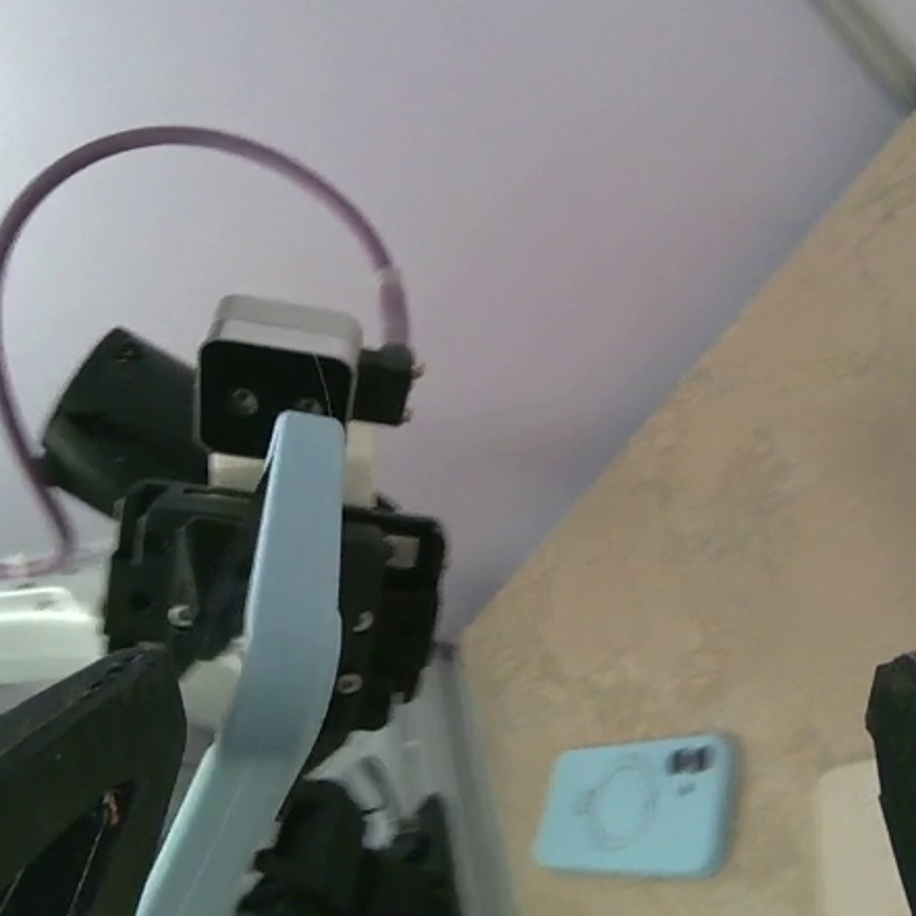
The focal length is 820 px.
- Before I pick it up, is the light blue phone case at pixel x=636, y=811 wider than 10 centimetres?
- No.
